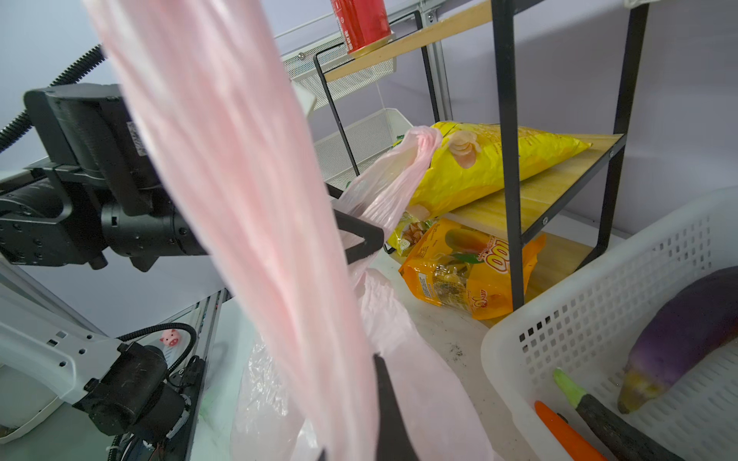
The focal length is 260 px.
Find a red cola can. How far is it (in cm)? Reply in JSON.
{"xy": [362, 31], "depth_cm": 33.1}
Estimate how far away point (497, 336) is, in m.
0.243
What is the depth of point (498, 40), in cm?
15.8
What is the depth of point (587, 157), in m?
0.280
